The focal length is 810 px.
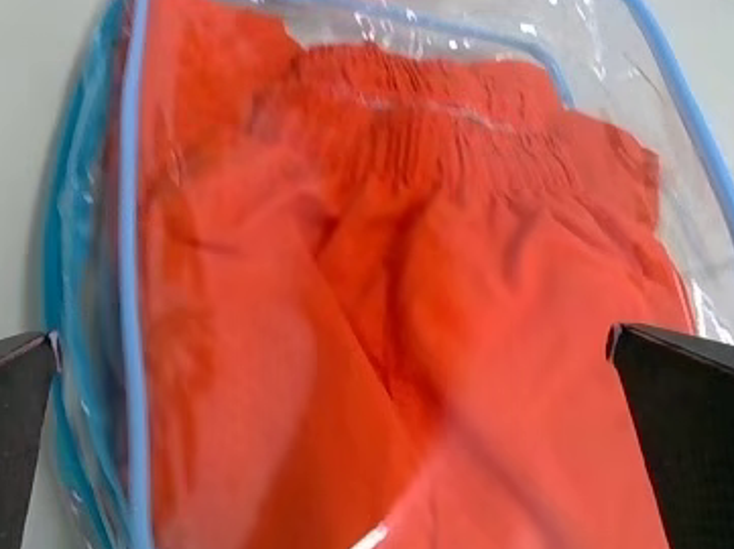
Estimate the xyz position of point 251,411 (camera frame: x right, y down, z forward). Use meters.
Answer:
(-0.024, 0.028, 0.164)

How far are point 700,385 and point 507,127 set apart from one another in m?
0.176

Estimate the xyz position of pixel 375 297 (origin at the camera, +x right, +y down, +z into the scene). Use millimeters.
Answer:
(2, 6, 196)

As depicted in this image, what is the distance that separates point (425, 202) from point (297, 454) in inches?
3.26

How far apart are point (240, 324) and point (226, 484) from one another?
0.037 metres

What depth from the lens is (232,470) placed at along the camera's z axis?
155mm

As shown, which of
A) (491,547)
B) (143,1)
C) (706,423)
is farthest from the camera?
(143,1)

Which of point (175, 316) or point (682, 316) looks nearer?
point (175, 316)

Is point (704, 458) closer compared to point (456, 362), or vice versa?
point (704, 458)

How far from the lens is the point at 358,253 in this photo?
0.202 metres

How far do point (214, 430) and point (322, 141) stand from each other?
94 millimetres

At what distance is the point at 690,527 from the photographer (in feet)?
0.284

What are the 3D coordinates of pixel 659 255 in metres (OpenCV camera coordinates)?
(0.086, -0.006, 0.244)

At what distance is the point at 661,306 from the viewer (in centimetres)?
23.6

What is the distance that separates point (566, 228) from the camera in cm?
23.0

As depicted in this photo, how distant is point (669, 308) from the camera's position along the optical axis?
239 millimetres

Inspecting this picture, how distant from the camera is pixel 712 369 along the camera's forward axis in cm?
8.2

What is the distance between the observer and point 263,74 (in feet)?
0.776

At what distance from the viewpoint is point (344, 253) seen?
0.201 metres

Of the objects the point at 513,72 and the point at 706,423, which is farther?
the point at 513,72

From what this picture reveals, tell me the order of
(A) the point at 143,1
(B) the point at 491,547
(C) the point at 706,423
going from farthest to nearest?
1. (A) the point at 143,1
2. (B) the point at 491,547
3. (C) the point at 706,423
